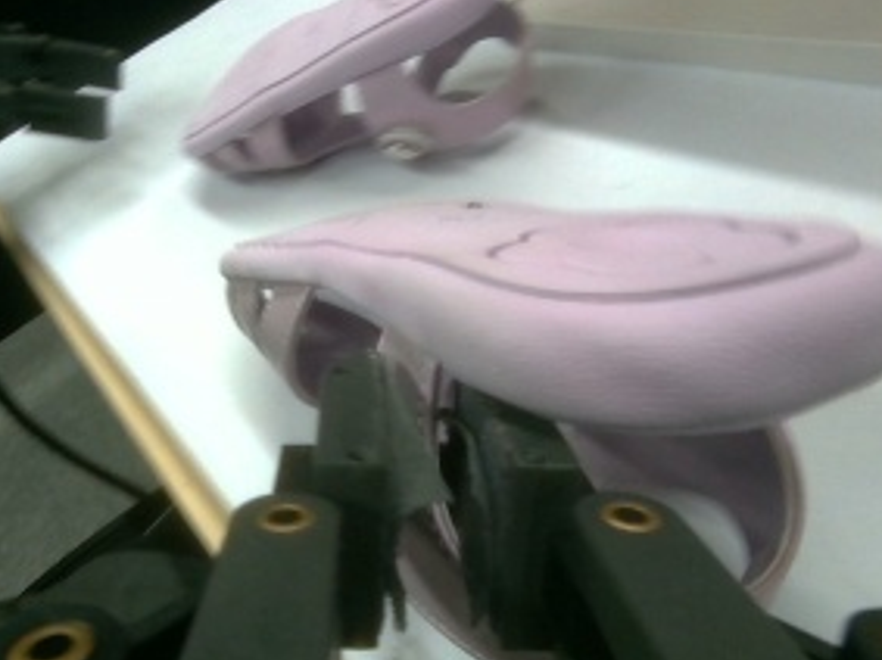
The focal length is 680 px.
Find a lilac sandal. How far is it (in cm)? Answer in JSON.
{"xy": [372, 51], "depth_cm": 23.0}
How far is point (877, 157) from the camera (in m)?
0.188
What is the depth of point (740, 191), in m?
0.198
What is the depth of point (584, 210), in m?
0.218
